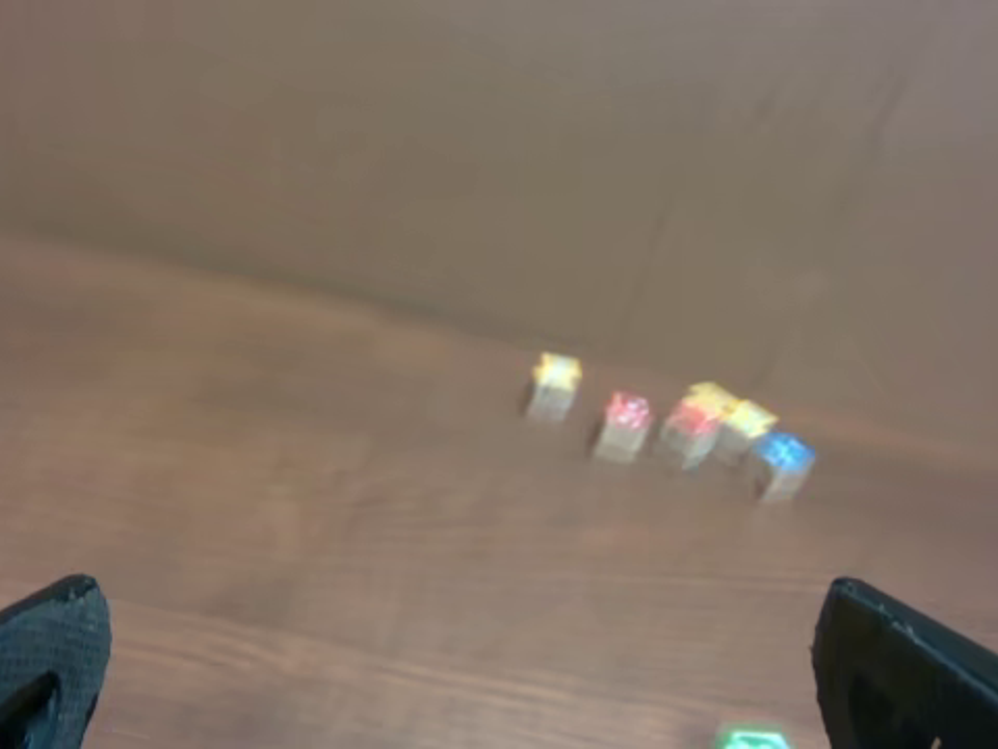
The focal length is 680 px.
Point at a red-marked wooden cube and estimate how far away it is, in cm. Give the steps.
Pixel: (626, 419)
Endpoints: (614, 460), (635, 395)
Size in the image = √((635 − 614)² + (460 − 395)²) = 68 px
Real size ≈ 4.9 cm
Distance from the camera = focal length × real size ÷ size in the image = 680 × 4.9 ÷ 68 = 49.0 cm
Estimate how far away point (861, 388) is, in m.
0.654
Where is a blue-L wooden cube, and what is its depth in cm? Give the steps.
Pixel: (784, 456)
Endpoints: (782, 433), (782, 500)
Size in the image = 500 − 433 = 67 px
Real size ≈ 4.8 cm
Distance from the camera = focal length × real size ÷ size in the image = 680 × 4.8 ÷ 67 = 48.7 cm
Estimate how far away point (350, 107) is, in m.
0.566
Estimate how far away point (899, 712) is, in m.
0.072
